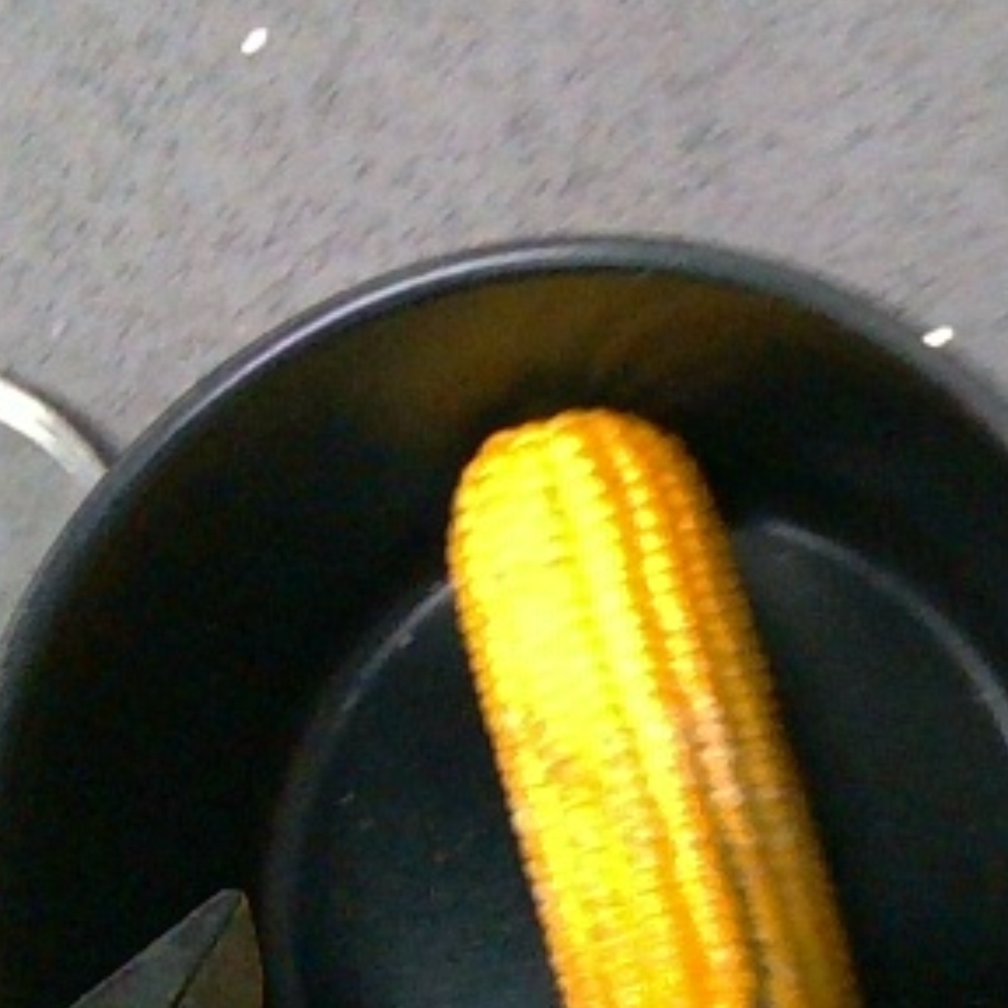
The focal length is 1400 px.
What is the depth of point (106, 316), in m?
0.33
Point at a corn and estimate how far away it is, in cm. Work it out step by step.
Pixel: (677, 876)
Edges: (537, 908), (813, 831)
Span in pixels = √((813 − 537)² + (908 − 831)²) = 287 px
Real span ≈ 4.7 cm
Depth = focal length × real span / span in pixels = 1400 × 4.7 / 287 = 22.9 cm
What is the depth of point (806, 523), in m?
0.27
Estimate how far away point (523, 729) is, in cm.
23.1
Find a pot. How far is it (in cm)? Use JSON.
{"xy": [236, 687], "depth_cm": 25.7}
